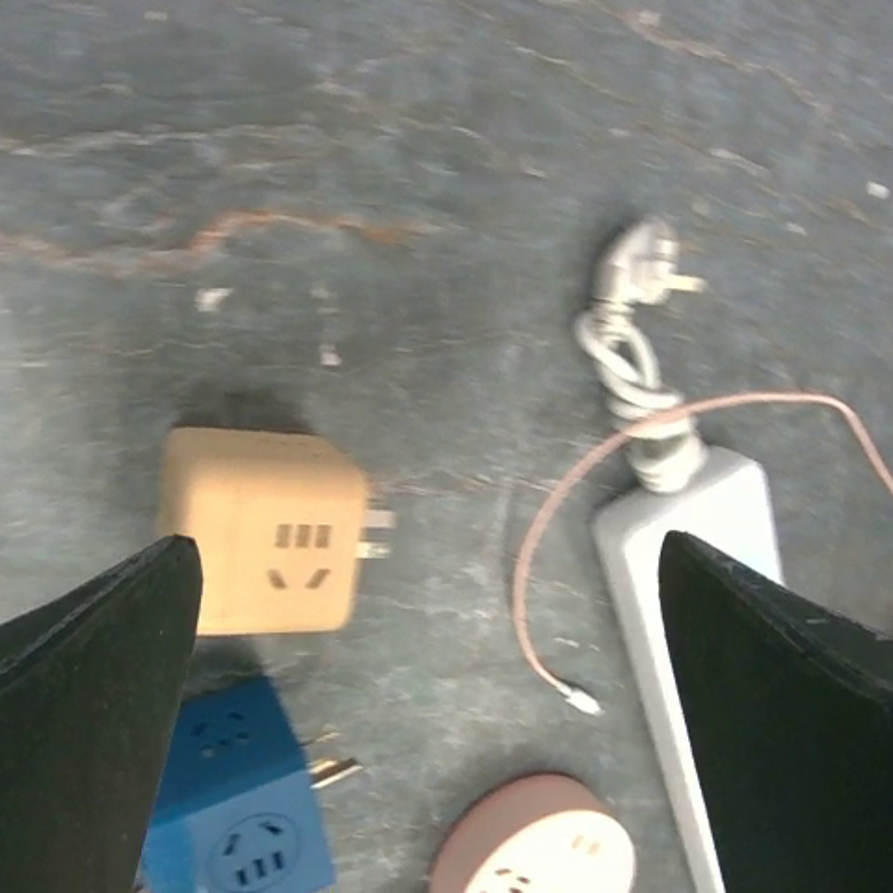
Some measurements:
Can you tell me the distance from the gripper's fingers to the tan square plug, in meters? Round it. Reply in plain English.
About 0.11 m straight-line.

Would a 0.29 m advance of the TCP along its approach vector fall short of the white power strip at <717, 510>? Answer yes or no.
No

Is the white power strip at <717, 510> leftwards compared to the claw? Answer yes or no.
No

